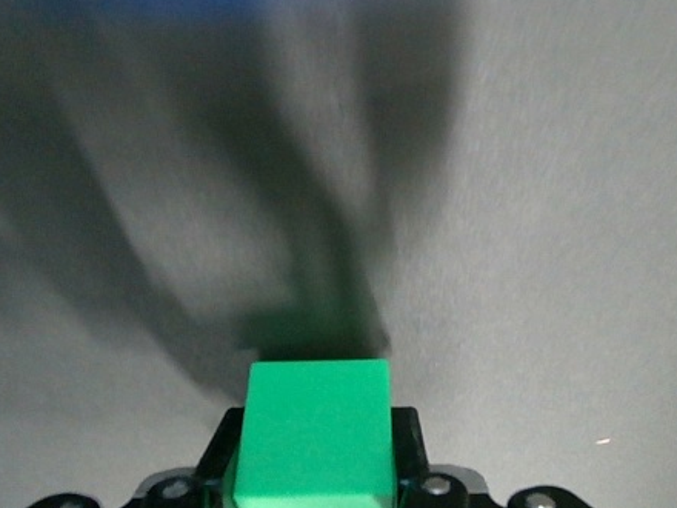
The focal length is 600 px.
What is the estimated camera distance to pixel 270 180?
11.9 centimetres

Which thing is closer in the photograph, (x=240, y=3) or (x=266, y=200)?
(x=240, y=3)

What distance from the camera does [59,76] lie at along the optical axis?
0.101 m

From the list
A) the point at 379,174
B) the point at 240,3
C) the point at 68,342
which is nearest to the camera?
the point at 240,3

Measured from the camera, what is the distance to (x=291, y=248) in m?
0.132

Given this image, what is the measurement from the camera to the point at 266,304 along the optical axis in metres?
0.143

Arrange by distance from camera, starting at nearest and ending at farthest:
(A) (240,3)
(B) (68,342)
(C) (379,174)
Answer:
(A) (240,3)
(C) (379,174)
(B) (68,342)

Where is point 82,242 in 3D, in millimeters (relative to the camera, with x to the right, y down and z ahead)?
(-53, -2, 126)

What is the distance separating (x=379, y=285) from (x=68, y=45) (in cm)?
8.2

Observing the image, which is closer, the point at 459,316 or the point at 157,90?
the point at 157,90

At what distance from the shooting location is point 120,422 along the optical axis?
0.171 meters

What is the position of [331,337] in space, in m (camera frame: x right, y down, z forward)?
(-0.002, 0.022, 0.155)

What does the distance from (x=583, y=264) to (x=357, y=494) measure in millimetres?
77

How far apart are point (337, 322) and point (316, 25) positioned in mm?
76

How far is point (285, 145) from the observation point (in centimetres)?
11.4

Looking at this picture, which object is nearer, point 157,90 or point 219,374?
point 157,90

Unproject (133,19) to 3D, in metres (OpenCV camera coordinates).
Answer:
(-0.033, -0.038, 0.095)

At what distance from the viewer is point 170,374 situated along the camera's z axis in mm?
158

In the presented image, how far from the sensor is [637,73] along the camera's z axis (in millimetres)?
110

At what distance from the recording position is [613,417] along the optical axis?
0.651 ft

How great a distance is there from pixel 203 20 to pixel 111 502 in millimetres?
169

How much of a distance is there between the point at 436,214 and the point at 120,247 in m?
0.068

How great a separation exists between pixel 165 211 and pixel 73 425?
8.4 cm
